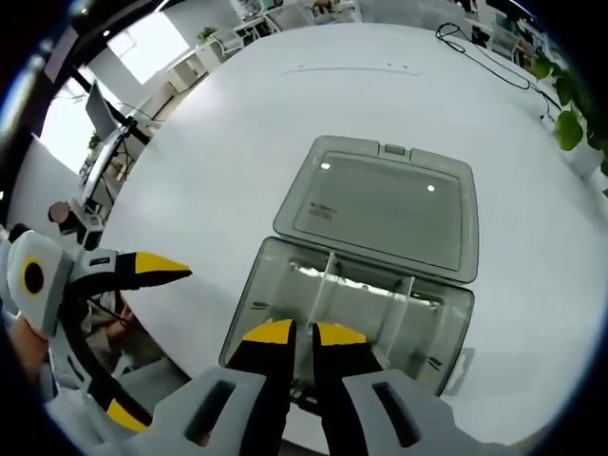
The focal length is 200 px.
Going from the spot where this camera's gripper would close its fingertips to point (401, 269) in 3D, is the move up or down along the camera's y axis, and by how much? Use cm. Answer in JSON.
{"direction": "up", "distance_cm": 3.8}

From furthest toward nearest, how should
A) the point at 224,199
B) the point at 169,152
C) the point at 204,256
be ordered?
the point at 169,152 > the point at 224,199 > the point at 204,256

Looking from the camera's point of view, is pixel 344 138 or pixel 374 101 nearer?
pixel 344 138

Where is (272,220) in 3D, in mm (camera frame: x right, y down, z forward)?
(-34, -12, 208)

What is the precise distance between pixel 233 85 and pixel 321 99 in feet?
1.042

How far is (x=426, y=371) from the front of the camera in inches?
4.25

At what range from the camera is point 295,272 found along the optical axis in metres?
0.179

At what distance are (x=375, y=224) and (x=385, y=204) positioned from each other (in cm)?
2.1

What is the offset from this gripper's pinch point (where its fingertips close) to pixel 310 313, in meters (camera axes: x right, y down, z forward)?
(0.000, 0.007, 0.036)

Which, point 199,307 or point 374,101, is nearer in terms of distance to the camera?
point 199,307

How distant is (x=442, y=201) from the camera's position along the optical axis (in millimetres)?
141

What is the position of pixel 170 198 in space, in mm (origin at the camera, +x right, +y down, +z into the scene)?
(-231, -60, 288)

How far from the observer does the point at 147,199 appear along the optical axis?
0.320 m

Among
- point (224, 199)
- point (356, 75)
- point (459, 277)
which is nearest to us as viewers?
point (459, 277)

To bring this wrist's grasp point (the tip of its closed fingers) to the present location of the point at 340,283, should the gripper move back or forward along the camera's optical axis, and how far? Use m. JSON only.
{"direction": "forward", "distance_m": 0.039}

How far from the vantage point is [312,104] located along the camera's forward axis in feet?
0.880

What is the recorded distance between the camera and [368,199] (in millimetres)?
161

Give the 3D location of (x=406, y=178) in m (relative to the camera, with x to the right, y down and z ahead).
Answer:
(0.090, -0.049, 0.159)

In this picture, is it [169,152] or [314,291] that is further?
[169,152]

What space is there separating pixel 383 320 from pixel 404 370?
51 mm

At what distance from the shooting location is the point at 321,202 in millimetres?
169

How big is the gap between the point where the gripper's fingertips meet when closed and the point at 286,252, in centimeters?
6.1

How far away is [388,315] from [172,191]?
0.364 meters

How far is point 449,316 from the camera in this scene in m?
0.110

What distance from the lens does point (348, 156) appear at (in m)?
0.181

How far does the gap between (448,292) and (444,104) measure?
0.277m

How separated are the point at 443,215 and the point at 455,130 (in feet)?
0.507
